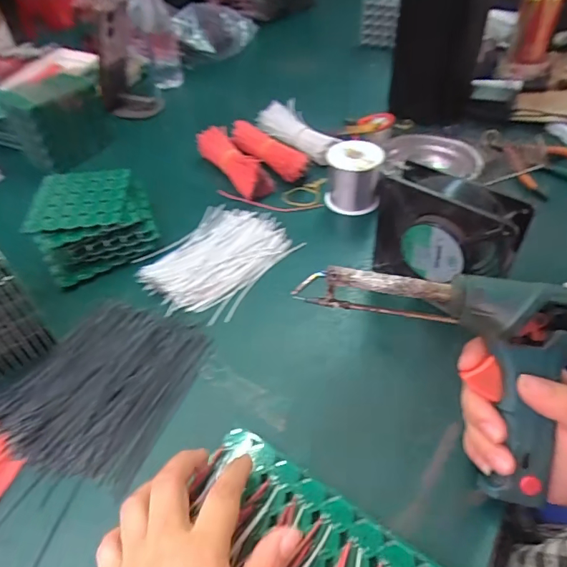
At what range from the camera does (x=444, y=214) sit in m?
0.38

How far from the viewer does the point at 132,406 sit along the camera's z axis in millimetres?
360

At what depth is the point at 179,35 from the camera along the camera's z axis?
925mm

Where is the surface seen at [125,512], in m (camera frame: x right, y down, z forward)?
(-0.095, 0.137, 0.259)

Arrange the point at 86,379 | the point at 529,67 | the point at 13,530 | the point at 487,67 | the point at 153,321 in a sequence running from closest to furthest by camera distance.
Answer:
the point at 13,530
the point at 86,379
the point at 153,321
the point at 529,67
the point at 487,67

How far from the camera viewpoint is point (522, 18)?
0.68 m

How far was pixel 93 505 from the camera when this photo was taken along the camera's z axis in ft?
1.00

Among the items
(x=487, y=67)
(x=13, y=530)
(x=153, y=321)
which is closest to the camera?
(x=13, y=530)

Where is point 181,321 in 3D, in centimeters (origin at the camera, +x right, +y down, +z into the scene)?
(-10.0, 3.7, 42.1)

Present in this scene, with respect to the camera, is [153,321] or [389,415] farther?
[153,321]

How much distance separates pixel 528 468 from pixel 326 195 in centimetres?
38.9

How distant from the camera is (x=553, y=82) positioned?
718 mm

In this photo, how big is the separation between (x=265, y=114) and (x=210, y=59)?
317 mm

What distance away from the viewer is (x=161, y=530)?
0.24 meters

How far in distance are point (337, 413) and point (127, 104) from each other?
67.9cm

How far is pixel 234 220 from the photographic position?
0.52m

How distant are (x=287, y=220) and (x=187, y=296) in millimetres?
162

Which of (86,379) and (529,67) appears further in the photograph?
(529,67)

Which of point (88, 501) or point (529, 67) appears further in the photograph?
point (529, 67)

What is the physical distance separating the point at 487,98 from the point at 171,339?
0.62 m

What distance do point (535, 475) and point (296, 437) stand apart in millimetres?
163

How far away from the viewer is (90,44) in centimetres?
95.3

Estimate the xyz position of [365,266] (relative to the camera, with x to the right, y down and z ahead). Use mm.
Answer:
(91, -19, 477)
